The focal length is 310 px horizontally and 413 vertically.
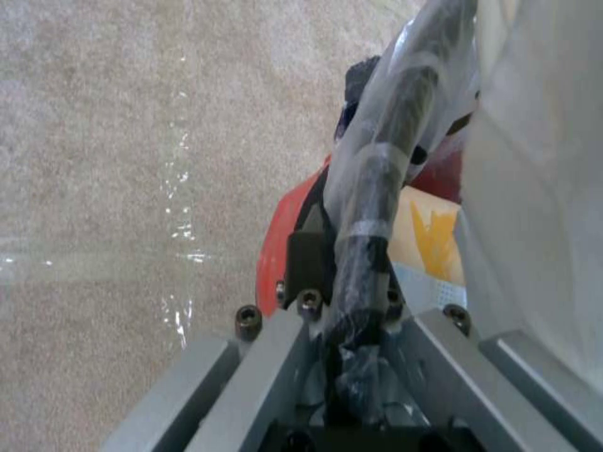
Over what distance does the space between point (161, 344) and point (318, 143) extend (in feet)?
1.17

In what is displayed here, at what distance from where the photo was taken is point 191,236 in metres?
0.41

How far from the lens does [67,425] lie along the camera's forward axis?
0.30 meters

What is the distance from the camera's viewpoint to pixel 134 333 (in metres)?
0.35

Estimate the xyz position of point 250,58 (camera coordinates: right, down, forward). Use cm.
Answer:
(-9.1, -22.6, 55.3)

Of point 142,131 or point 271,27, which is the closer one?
point 142,131

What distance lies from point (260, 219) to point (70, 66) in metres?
0.29

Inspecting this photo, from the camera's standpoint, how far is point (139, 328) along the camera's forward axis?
0.35m

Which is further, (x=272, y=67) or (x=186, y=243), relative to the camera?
(x=272, y=67)

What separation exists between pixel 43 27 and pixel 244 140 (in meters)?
0.28

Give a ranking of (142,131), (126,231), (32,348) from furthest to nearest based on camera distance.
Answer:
1. (142,131)
2. (126,231)
3. (32,348)

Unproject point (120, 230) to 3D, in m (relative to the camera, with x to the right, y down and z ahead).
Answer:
(-0.219, 0.005, 0.371)

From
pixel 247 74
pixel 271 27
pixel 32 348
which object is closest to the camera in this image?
pixel 32 348

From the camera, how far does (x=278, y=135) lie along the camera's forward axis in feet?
1.72

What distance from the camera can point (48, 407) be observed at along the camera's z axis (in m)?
0.30

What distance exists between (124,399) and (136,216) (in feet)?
0.53

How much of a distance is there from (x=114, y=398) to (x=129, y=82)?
313 millimetres

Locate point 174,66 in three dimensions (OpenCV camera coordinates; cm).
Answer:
(-19.6, -18.4, 47.4)

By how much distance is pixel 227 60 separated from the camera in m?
0.53

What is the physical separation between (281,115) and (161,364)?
13.79 inches

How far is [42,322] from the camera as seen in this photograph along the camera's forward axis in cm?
31.4

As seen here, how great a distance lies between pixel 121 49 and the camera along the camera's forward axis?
1.453 feet

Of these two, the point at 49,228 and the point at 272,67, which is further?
the point at 272,67
